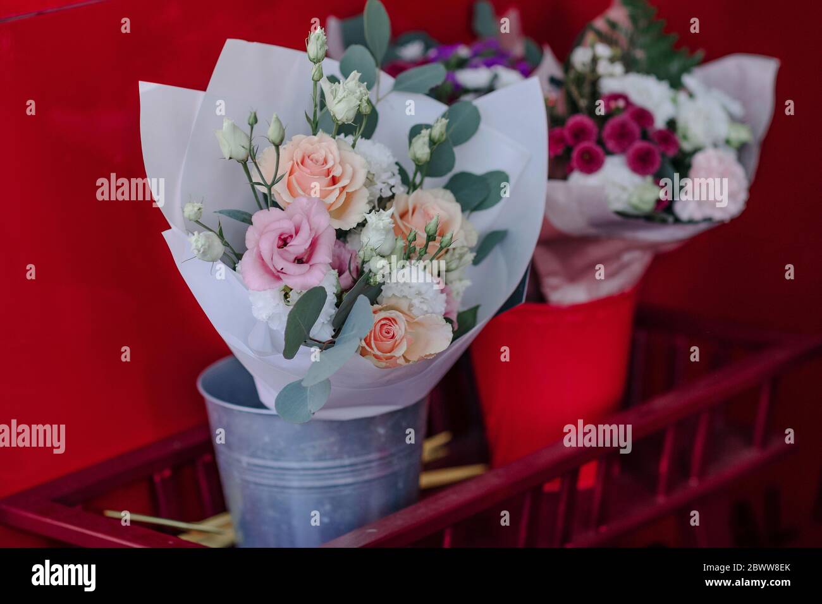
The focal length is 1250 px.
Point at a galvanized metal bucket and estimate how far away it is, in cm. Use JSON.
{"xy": [306, 465], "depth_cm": 89.1}
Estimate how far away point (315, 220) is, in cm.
77.5
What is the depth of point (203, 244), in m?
0.760
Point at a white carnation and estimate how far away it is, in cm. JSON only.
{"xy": [613, 182], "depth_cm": 105.7}
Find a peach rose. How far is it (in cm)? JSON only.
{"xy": [322, 172], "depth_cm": 79.8}
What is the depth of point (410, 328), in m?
0.813
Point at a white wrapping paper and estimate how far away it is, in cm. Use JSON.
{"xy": [229, 187], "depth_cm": 85.7}
